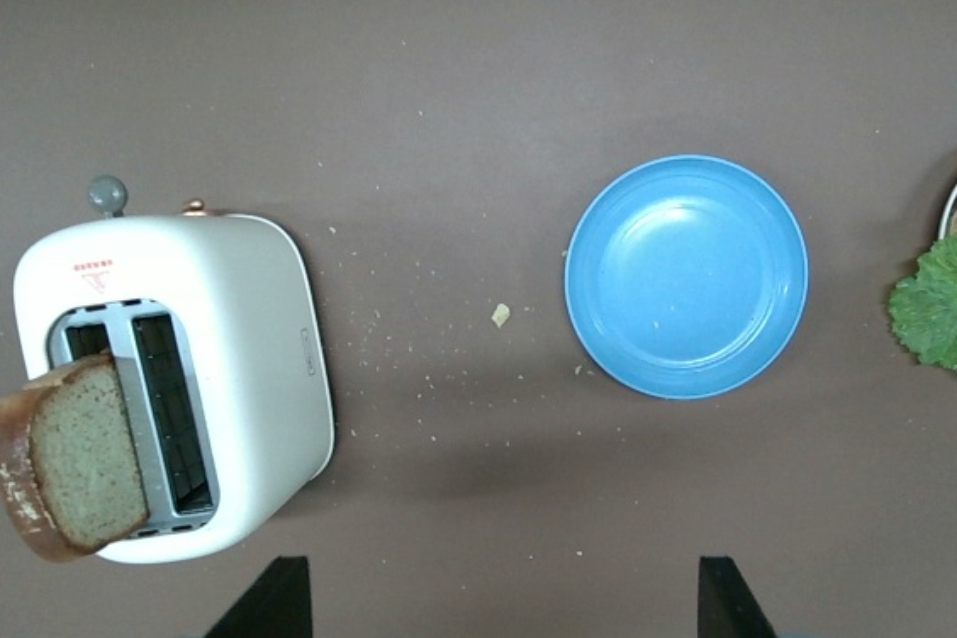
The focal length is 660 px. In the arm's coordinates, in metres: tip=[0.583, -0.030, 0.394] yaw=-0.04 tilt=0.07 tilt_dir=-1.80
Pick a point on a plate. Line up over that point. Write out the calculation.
Plate: at (688, 253)
Spot straight below the gripper: (542, 321)
Error right in the picture ~ 0.122 m
Error up in the picture ~ 0.056 m
Picture right, in the arm's axes = (cos(yaw), sin(yaw)) = (cos(-0.04), sin(-0.04)) = (0.999, -0.040)
Picture up, in the arm's axes = (-sin(yaw), cos(yaw)) = (0.040, 0.999)
Move = error right * picture right + error up * picture up = 0.122 * (0.999, -0.040) + 0.056 * (0.040, 0.999) = (0.124, 0.051) m
New position = tip + move = (0.583, -0.030) + (0.124, 0.051) = (0.707, 0.021) m
Length of the move = sqrt(0.124**2 + 0.051**2) = 0.134 m
Lined up already (within 0.02 m)? 0.134 >= 0.02, so no
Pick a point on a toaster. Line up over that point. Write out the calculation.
Toaster: at (197, 297)
Spot straight below the gripper: (542, 321)
Error right in the picture ~ -0.206 m
Error up in the picture ~ 0.044 m
Picture right, in the arm's axes = (cos(yaw), sin(yaw)) = (cos(-0.04), sin(-0.04)) = (0.999, -0.040)
Picture up, in the arm's axes = (-sin(yaw), cos(yaw)) = (0.040, 0.999)
Move = error right * picture right + error up * picture up = -0.206 * (0.999, -0.040) + 0.044 * (0.040, 0.999) = (-0.204, 0.052) m
New position = tip + move = (0.583, -0.030) + (-0.204, 0.052) = (0.379, 0.022) m
Length of the move = sqrt((-0.204)**2 + 0.052**2) = 0.211 m
Lined up already (within 0.02 m)? 0.211 >= 0.02, so no
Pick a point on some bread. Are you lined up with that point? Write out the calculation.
Bread: at (70, 465)
Spot straight below the gripper: (542, 321)
Error right in the picture ~ -0.258 m
Error up in the picture ~ -0.042 m
Picture right, in the arm's axes = (cos(yaw), sin(yaw)) = (cos(-0.04), sin(-0.04)) = (0.999, -0.040)
Picture up, in the arm's axes = (-sin(yaw), cos(yaw)) = (0.040, 0.999)
Move = error right * picture right + error up * picture up = -0.258 * (0.999, -0.040) + (-0.042) * (0.040, 0.999) = (-0.259, -0.032) m
New position = tip + move = (0.583, -0.030) + (-0.259, -0.032) = (0.324, -0.062) m
Length of the move = sqrt((-0.259)**2 + (-0.032)**2) = 0.261 m
Lined up (within 0.02 m)? 0.261 >= 0.02, so no
